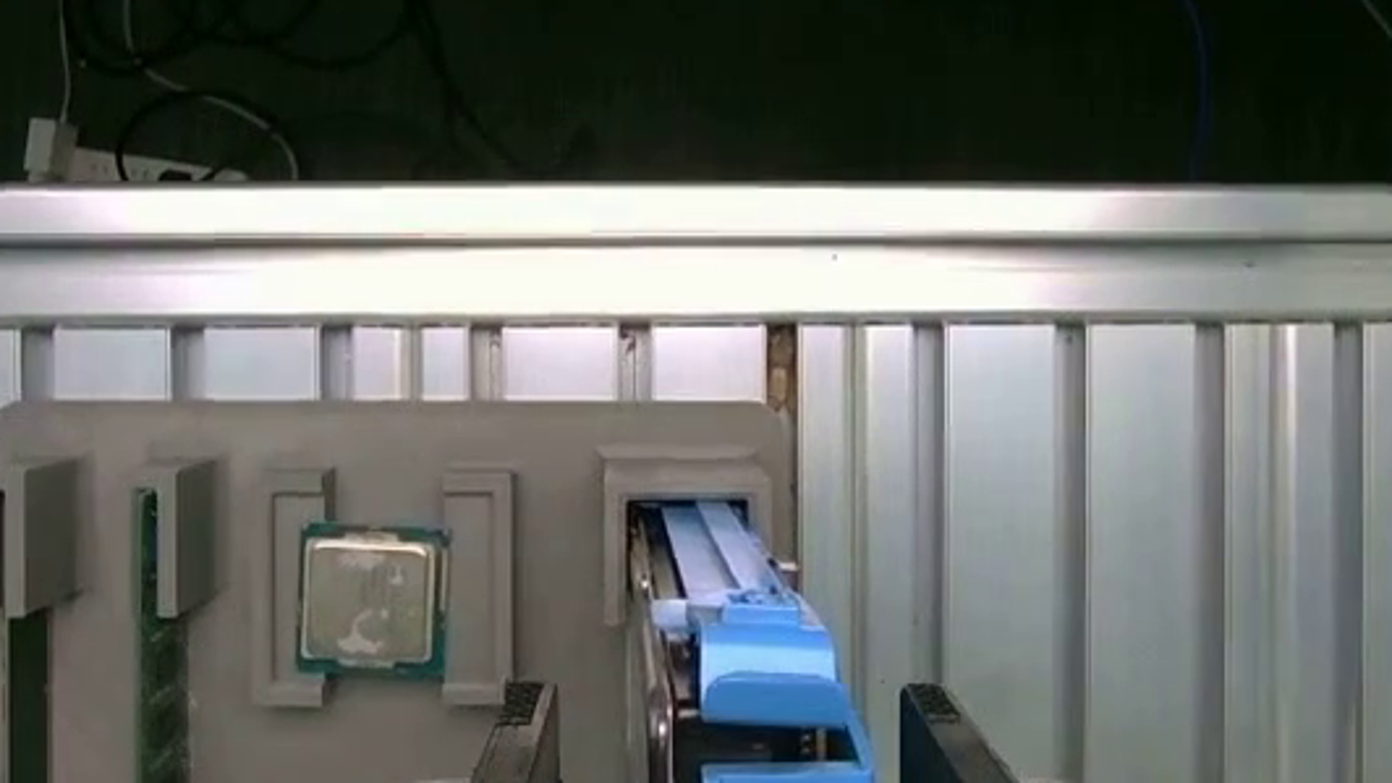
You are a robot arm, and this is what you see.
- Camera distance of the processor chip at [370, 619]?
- 0.256 m
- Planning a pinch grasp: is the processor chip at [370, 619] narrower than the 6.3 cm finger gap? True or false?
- true
